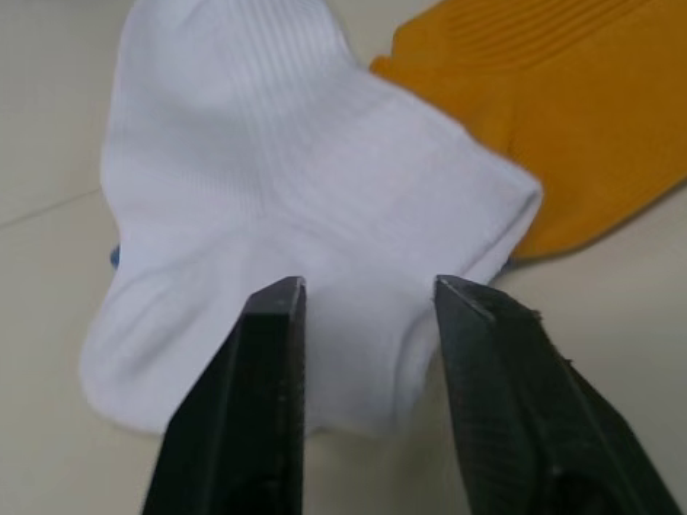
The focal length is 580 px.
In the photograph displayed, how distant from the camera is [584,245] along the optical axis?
0.128 m

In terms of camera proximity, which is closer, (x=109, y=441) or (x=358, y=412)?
(x=358, y=412)

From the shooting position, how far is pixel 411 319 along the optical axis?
106 millimetres

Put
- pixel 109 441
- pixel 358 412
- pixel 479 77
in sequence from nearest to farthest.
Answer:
pixel 358 412 < pixel 109 441 < pixel 479 77

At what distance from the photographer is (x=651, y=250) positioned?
0.124 metres

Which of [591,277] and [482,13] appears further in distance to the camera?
[482,13]

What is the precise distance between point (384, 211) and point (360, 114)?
0.034 metres

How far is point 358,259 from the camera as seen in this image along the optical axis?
117mm

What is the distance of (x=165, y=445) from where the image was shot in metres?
0.063

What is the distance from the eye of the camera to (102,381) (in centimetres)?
12.3

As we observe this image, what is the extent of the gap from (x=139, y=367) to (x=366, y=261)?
52 millimetres

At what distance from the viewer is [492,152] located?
12.2 cm

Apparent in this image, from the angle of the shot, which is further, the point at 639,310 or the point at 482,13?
the point at 482,13

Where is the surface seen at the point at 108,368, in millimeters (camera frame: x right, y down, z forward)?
(-51, 24, 122)

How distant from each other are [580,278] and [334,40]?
0.107m

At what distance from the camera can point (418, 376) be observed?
10.2cm

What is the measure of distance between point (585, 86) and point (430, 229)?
60mm

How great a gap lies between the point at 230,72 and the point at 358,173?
0.226 ft

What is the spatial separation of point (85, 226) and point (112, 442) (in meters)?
0.078

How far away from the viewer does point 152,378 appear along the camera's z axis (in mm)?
118

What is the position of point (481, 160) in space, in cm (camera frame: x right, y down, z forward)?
(2.8, -2.0, 11.9)

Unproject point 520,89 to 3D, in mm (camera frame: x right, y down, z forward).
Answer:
(45, -43, 147)

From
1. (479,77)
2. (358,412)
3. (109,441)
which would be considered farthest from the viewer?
(479,77)
